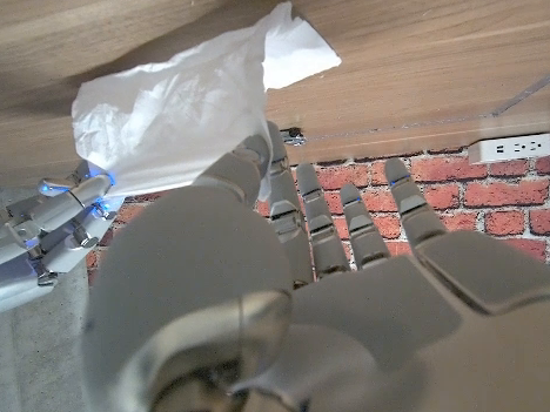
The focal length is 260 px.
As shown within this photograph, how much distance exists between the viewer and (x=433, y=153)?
0.655m

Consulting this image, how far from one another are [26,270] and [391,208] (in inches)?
27.48

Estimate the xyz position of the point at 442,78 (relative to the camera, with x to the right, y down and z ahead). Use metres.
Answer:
(0.175, -0.123, 0.259)

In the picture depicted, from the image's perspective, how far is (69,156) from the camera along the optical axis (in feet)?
1.737

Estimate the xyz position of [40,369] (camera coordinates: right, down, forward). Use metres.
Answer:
(-0.757, 0.492, 0.926)

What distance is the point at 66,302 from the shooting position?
1018 mm

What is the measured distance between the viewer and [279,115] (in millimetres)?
354

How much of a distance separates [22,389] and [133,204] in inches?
23.79

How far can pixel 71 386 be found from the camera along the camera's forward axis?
99.5cm

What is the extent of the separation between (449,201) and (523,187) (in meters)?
0.172

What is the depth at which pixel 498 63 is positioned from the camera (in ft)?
0.762

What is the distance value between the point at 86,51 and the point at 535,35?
1.129ft

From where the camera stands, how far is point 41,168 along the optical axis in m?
0.629

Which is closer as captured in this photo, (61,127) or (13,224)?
(13,224)

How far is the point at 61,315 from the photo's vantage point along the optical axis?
39.25 inches

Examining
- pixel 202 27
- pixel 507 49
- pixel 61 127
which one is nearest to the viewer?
pixel 202 27

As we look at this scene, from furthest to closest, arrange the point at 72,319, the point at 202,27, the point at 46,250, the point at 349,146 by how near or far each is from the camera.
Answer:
the point at 72,319 > the point at 349,146 > the point at 46,250 > the point at 202,27

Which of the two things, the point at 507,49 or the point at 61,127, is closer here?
the point at 507,49

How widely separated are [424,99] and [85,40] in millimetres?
336

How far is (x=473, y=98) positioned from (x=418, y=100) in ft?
0.234

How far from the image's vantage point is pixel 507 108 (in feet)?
1.169

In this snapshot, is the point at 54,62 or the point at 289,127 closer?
the point at 54,62

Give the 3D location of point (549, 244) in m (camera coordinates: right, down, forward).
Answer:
(0.683, 0.089, 0.579)
